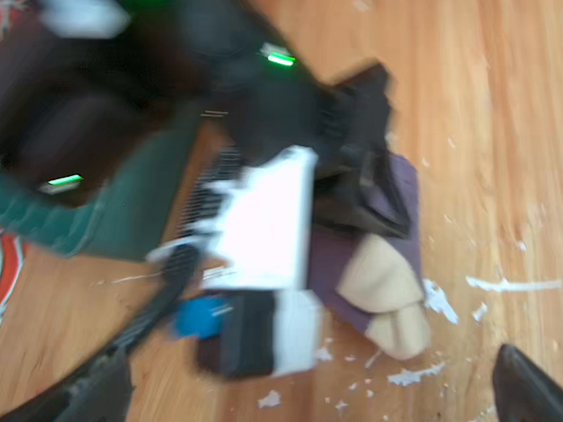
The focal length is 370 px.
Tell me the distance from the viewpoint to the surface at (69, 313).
48.2cm.

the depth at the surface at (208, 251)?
15.9cm.

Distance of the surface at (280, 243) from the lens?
16.2cm.

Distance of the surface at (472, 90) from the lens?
25.3cm.

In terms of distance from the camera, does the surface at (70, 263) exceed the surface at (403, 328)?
Yes.

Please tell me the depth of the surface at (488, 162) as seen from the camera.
23.7cm.

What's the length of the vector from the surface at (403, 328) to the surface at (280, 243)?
8.8cm.

